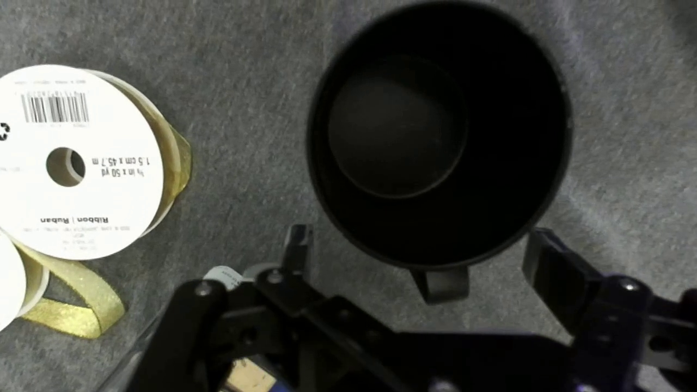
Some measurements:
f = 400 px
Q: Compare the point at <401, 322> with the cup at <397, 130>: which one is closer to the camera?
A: The cup at <397, 130>.
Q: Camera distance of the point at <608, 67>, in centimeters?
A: About 22.8 centimeters.
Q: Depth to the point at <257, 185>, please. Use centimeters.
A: About 23.6 centimeters.
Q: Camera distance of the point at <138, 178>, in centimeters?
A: About 20.7 centimeters.
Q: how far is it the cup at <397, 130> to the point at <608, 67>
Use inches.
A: About 5.4 inches.
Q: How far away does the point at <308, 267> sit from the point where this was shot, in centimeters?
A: About 13.4 centimeters.
